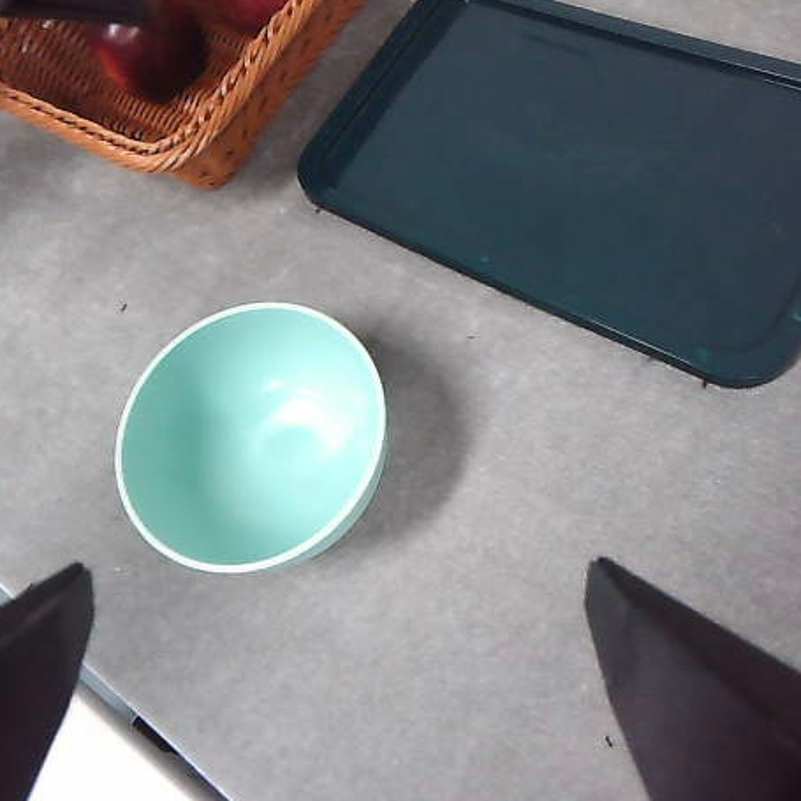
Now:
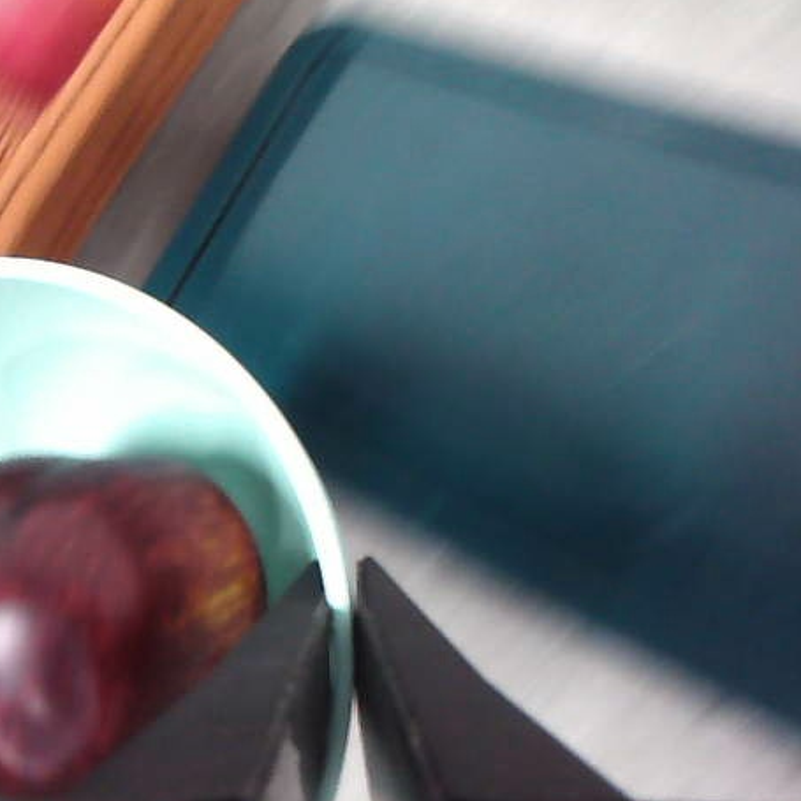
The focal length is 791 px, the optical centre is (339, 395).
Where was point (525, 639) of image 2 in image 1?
[537, 329]
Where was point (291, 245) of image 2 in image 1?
[415, 111]
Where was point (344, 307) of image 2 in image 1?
[446, 146]
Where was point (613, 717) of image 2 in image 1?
[585, 367]
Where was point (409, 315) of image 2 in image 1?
[487, 151]
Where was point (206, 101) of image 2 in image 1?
[367, 26]
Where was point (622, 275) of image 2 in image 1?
[625, 129]
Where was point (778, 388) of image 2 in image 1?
[711, 191]
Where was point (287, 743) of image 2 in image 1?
on the gripper
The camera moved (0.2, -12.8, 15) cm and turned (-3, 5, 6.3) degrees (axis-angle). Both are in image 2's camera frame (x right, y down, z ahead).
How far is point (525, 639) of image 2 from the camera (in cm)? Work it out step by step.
Match in image 1: (537, 329)
Lens distortion: small
Without the rotation = (537, 329) rotated by (3, -5, -6.3) degrees = (456, 271)
Disparity in y = 271 - 639 = -368 px
Pixels from centre = 271 - 395 = -124 px
Depth = (focal length * move down - pixels from centre * move ahead) / disparity = (791 * (-12.8) - (-124) * 15) / (-368) = (-10124.8 - (-1860)) / (-368) = -8264.8 / (-368) = 22.5 cm
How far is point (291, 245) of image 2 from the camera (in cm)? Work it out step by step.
Match in image 1: (415, 111)
Lens distortion: small
Without the rotation = (415, 111) rotated by (3, -5, -6.3) degrees = (312, 61)
Disparity in y = 61 - 245 = -184 px
Pixels from centre = 61 - 395 = -334 px
Depth = (focal length * move down - pixels from centre * move ahead) / disparity = (791 * (-12.8) - (-334) * 15) / (-184) = (-10124.8 - (-5010)) / (-184) = -5114.8 / (-184) = 27.8 cm
